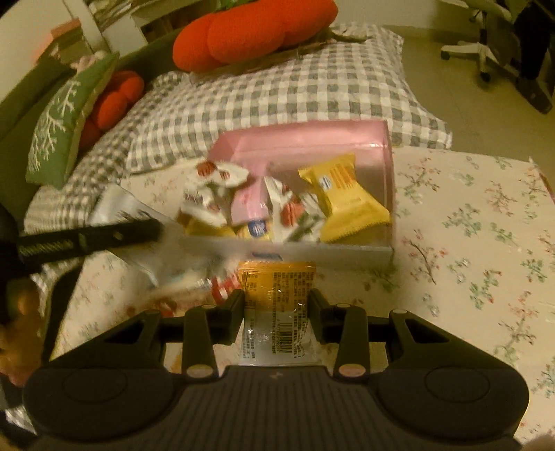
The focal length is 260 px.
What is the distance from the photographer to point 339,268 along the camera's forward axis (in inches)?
9.88

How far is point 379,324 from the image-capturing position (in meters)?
0.083

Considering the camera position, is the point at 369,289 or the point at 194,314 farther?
the point at 369,289

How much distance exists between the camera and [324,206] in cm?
26.9

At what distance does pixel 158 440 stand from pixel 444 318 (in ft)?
0.800

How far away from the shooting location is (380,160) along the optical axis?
1.017ft

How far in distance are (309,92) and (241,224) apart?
0.226 meters

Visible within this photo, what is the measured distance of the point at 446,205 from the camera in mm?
251

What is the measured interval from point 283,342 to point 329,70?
400mm

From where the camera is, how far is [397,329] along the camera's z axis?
7.1cm

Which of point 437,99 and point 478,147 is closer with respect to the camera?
point 478,147

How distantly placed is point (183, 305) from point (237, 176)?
146mm

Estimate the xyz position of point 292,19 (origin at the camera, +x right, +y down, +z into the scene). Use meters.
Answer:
(0.030, -0.372, 0.328)

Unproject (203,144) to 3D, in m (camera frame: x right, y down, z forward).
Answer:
(-0.124, -0.156, 0.414)

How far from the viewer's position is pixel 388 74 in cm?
32.8

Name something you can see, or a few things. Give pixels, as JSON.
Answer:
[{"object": "orange-and-clear packet", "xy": [275, 294]}]

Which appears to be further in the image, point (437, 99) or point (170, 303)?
point (437, 99)

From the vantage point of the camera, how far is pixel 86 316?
31.8cm
